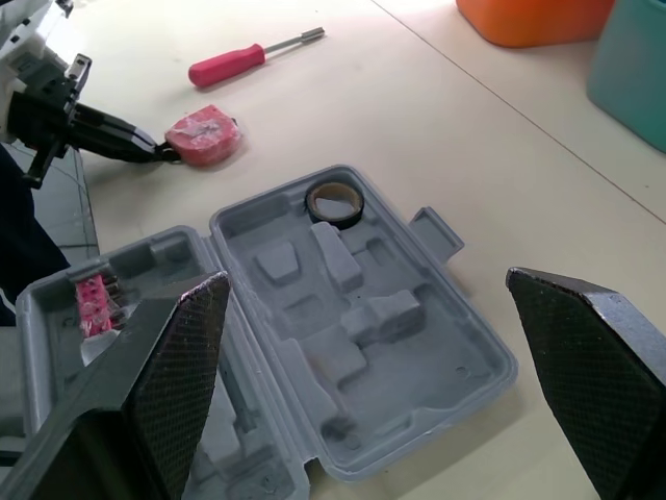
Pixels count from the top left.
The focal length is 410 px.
How far back from the lens is the surface at (123, 388)?
[A] 8.6 centimetres [B] 5.7 centimetres
=> B
How far back from the lens is the surface at (170, 252)?
[A] 58.9 centimetres [B] 85.1 centimetres [C] 28.3 centimetres [D] 40.8 centimetres
=> C
How far back from the lens is the surface at (477, 88)?
[A] 133.7 centimetres [B] 41.5 centimetres [C] 74.4 centimetres
=> B
How far back from the lens is the surface at (315, 35)?
[A] 48.1 centimetres [B] 82.6 centimetres [C] 16.3 centimetres [D] 28.0 centimetres
=> A
How far back from the lens is the surface at (290, 78)?
[A] 43.5 centimetres [B] 30.0 centimetres [C] 14.2 centimetres [D] 20.7 centimetres
=> A
